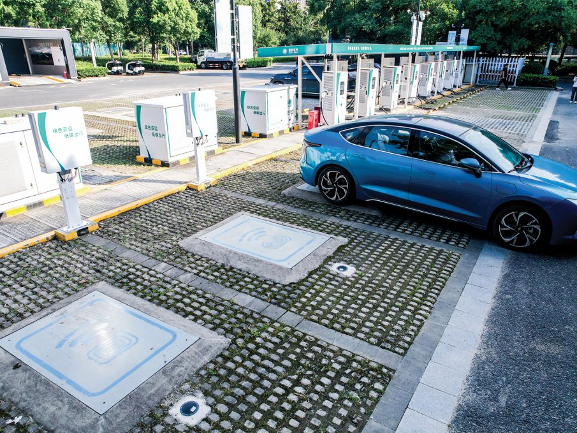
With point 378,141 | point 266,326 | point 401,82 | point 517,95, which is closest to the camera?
point 266,326

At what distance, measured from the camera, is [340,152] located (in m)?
7.32

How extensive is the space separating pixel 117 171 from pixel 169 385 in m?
6.98

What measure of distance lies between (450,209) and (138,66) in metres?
38.8

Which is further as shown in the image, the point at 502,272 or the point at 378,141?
the point at 378,141

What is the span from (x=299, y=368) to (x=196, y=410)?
1.01 meters

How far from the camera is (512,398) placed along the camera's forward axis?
365 cm

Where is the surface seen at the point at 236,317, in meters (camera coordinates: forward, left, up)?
(4.60, 0.57, -1.11)

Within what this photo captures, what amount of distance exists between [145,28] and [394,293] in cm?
4823

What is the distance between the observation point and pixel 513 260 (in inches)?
234

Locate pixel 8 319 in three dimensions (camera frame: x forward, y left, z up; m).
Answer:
(4.54, 3.02, -1.11)

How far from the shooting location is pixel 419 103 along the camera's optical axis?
807 inches

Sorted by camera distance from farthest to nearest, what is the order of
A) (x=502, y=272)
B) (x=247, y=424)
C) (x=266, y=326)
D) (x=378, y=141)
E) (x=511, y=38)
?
(x=511, y=38)
(x=378, y=141)
(x=502, y=272)
(x=266, y=326)
(x=247, y=424)

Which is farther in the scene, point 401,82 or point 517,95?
point 517,95

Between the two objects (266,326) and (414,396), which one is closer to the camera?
(414,396)

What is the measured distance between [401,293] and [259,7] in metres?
67.9

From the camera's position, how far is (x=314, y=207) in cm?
765

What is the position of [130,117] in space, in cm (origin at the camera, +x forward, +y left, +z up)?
(1616, 609, 381)

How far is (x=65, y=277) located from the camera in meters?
5.33

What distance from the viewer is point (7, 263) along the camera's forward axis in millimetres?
5603

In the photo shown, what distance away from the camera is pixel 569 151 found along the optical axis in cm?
1207

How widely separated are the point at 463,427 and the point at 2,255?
596 centimetres

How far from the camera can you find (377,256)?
5.98m
